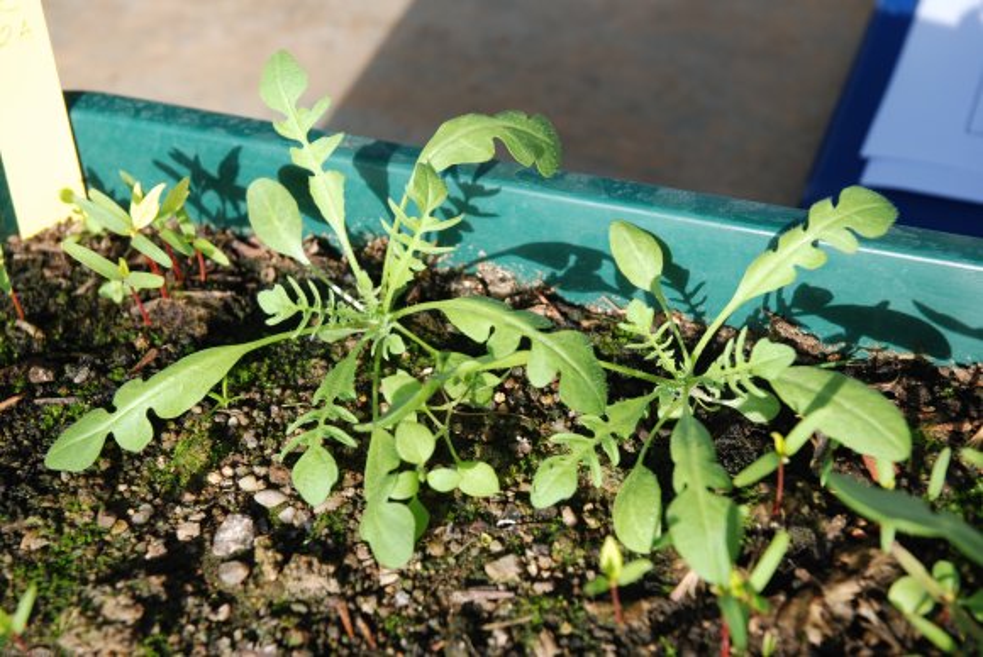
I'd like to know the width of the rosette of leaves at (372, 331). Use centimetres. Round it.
14 cm
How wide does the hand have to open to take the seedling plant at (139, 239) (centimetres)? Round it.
4 cm
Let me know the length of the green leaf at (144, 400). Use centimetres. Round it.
6 cm
